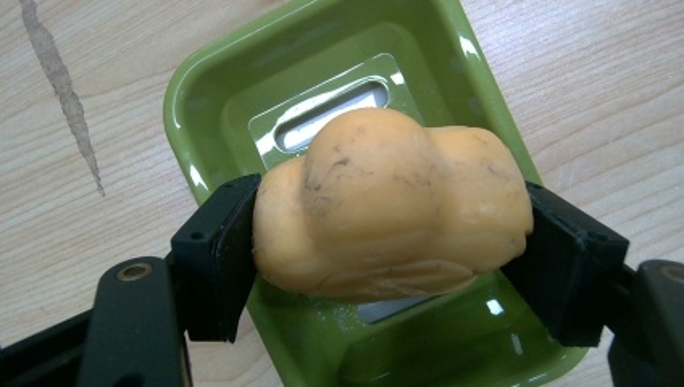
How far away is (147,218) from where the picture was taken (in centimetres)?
14.3

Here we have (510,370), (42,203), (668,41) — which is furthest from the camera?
(42,203)

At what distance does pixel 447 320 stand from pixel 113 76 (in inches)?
6.37

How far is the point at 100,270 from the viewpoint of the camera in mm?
145

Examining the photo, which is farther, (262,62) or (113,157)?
(113,157)

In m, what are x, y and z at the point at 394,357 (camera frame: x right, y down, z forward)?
(0.018, 0.058, 0.123)

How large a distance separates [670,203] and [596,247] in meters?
0.095

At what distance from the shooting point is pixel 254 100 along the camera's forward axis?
124 millimetres

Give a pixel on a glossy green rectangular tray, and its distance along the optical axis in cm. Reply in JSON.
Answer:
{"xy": [200, 104], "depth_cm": 10.9}

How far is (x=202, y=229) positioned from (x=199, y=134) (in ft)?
0.163

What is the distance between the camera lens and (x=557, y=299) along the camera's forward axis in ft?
0.238

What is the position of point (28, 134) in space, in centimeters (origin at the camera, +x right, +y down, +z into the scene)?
(-13.2, -2.5, 14.6)

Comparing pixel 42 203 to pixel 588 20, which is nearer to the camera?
pixel 588 20

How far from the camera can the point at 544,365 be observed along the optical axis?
0.099 m

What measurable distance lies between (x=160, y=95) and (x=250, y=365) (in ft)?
0.377

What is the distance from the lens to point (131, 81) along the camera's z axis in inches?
5.56

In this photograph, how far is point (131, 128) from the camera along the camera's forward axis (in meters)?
0.142

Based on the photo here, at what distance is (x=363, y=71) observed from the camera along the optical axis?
123mm
